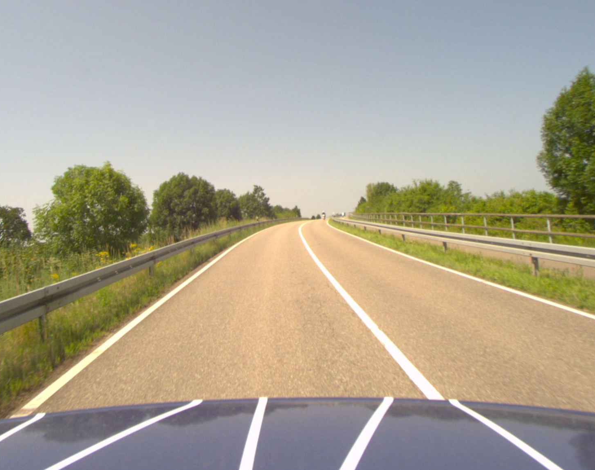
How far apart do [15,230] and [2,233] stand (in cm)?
568

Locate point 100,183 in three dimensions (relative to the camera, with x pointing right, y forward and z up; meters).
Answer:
(-8.49, 15.07, 2.21)

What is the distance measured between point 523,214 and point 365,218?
32.5m

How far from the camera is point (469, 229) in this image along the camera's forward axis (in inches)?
803

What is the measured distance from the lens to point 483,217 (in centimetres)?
1967

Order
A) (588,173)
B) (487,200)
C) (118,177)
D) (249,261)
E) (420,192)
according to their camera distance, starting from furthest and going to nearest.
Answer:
(420,192), (487,200), (118,177), (588,173), (249,261)

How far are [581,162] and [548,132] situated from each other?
1.63m

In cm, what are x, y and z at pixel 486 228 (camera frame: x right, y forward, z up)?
(807, 1697, 30)

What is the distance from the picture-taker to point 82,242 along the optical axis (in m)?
13.6

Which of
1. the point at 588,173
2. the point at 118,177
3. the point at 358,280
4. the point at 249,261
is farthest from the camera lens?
the point at 118,177

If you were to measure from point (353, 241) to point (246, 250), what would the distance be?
833cm

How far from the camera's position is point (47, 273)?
772 centimetres

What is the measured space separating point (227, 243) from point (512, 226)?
458 inches

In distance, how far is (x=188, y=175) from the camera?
29988 millimetres

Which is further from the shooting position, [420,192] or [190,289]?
[420,192]

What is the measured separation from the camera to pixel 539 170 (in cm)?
1611

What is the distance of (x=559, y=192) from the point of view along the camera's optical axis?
14910 mm

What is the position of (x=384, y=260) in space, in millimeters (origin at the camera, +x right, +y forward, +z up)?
(3016, 13666, -878)

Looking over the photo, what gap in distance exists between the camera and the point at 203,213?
29924 millimetres

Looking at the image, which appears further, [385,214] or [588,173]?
[385,214]

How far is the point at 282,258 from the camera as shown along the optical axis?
14272mm

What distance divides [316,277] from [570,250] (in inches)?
365

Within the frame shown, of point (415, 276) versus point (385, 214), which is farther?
point (385, 214)
